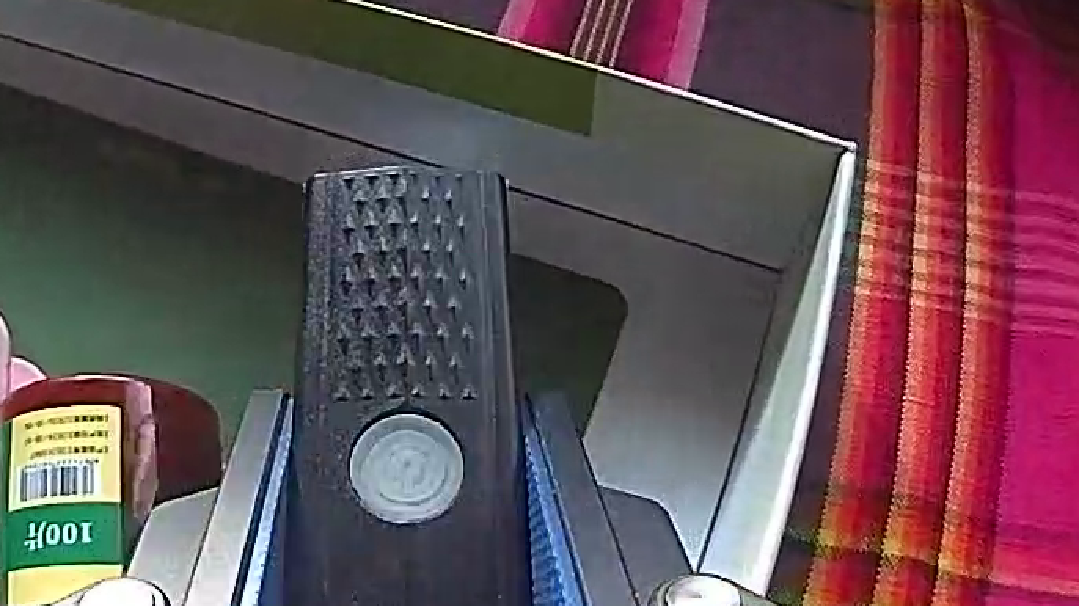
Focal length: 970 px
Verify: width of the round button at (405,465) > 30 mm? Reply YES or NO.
NO.
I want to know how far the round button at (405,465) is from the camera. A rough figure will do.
11 cm.
